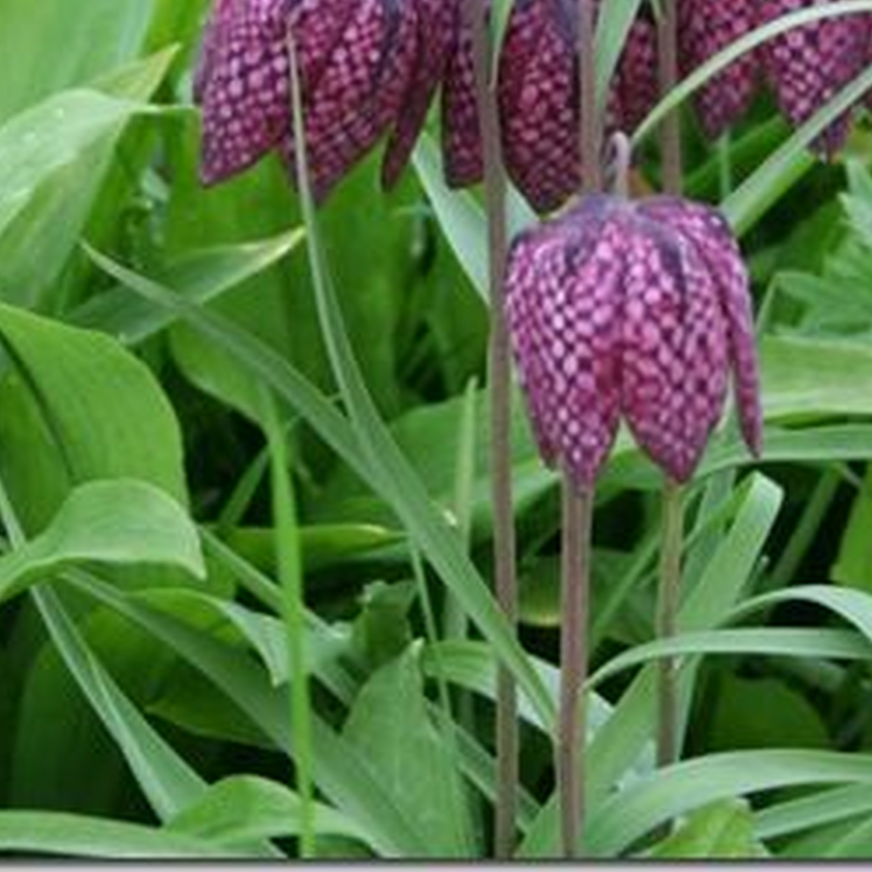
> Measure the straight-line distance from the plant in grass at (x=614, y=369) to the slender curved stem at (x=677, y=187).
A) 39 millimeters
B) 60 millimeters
B) 60 millimeters
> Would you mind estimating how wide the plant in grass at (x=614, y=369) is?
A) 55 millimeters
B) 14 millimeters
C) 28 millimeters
C) 28 millimeters
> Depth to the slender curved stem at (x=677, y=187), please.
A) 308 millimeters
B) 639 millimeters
B) 639 millimeters
